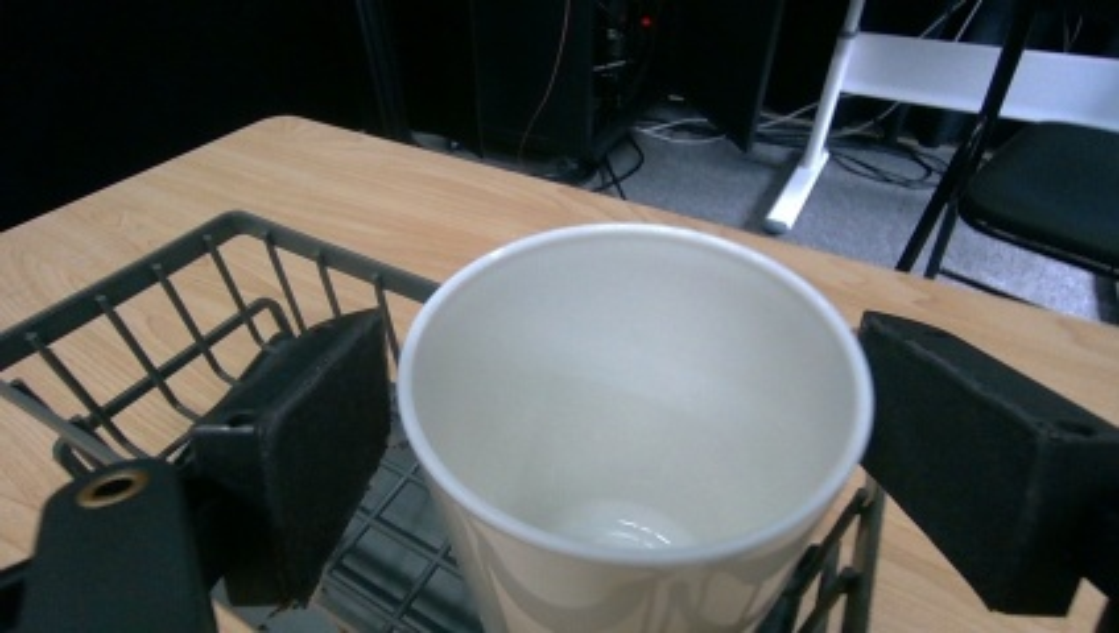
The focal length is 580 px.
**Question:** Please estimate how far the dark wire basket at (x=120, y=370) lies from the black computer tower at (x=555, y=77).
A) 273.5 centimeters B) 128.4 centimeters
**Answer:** B) 128.4 centimeters

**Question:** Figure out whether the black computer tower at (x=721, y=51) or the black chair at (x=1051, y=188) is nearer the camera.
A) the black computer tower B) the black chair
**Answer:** B) the black chair

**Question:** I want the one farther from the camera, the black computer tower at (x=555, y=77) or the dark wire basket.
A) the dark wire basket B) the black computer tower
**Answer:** B) the black computer tower

